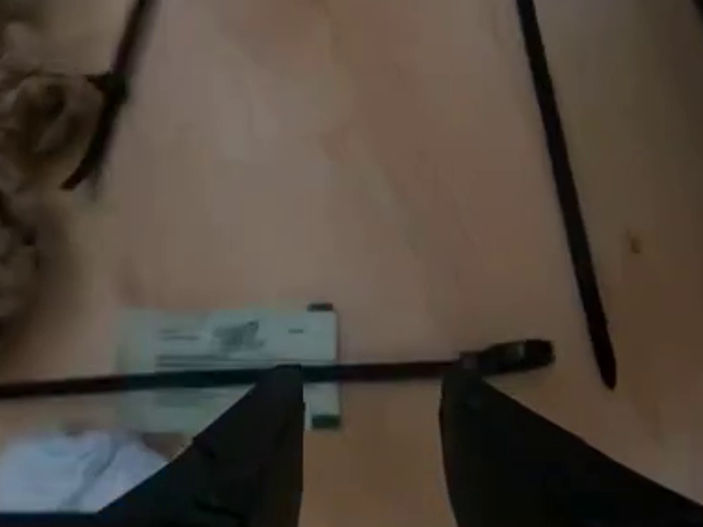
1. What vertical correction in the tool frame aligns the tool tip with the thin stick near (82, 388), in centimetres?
3.1 cm down
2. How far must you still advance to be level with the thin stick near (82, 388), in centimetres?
5.6 cm
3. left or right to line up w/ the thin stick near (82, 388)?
left
